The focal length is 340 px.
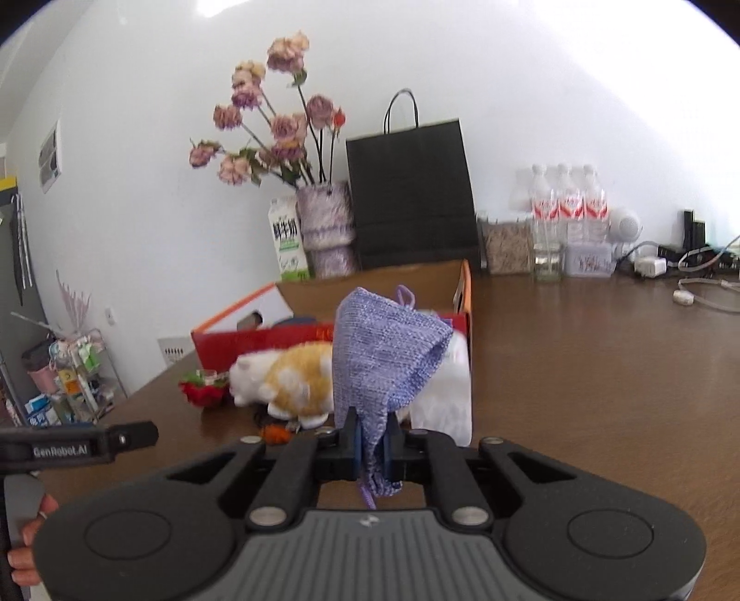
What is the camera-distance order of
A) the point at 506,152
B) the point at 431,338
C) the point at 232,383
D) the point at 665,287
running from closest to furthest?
1. the point at 431,338
2. the point at 232,383
3. the point at 665,287
4. the point at 506,152

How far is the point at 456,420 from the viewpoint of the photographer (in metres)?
0.23

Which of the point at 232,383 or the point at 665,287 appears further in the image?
the point at 665,287

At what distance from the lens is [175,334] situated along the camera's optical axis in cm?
122.6

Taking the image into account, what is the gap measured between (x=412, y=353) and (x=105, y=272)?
1.72 metres

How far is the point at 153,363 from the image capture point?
135.9 centimetres

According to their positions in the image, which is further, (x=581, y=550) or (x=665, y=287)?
(x=665, y=287)

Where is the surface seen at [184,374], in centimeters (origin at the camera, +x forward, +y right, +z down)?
(46.8, -28.3, 6.2)

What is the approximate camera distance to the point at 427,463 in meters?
0.09

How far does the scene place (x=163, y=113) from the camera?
850mm

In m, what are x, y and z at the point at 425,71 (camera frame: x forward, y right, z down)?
(0.627, 0.128, -0.614)

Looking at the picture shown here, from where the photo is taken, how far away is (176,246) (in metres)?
1.05

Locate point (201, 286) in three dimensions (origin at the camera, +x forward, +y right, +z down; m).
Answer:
(1.081, -0.584, -0.162)

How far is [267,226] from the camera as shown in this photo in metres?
0.92

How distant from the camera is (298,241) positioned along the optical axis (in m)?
0.81

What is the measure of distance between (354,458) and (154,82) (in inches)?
55.90

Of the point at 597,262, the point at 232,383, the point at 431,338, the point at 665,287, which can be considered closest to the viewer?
the point at 431,338

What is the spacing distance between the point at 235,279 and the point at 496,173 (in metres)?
0.81

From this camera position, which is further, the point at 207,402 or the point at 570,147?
the point at 570,147

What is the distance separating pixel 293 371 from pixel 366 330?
0.14 m

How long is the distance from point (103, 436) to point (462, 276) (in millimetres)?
457

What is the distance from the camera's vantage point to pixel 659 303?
16.11 inches

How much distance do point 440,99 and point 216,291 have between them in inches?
35.06
